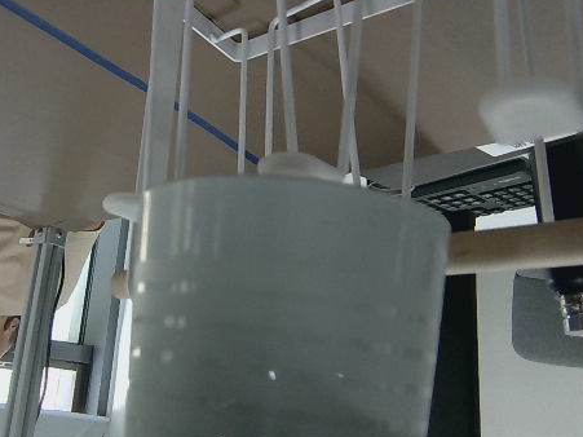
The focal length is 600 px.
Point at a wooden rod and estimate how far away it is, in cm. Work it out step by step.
Pixel: (582, 239)
Edges: (530, 226), (533, 267)
Span in pixels = √((533 − 530)² + (267 − 226)²) = 41 px
Physical span ≈ 1.2 cm
Distance = focal length × physical span / span in pixels = 600 × 1.2 / 41 = 17.6 cm
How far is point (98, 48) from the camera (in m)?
0.406
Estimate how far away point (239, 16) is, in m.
0.361
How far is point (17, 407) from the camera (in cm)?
72.8
